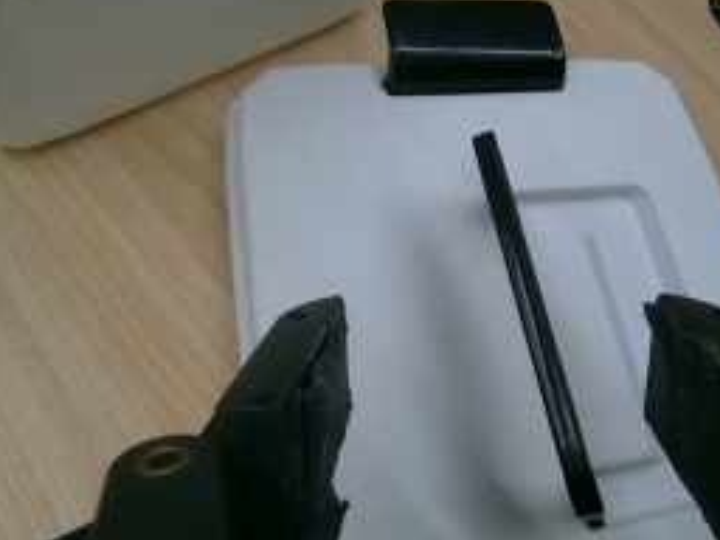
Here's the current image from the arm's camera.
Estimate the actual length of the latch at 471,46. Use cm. Approx. 7 centimeters.
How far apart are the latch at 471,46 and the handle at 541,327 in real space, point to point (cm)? Approx. 11 centimeters.
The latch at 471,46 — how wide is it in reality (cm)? Approx. 3 centimeters.
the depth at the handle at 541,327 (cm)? Approx. 18 centimeters.
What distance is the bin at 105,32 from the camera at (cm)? Approx. 19 centimeters.
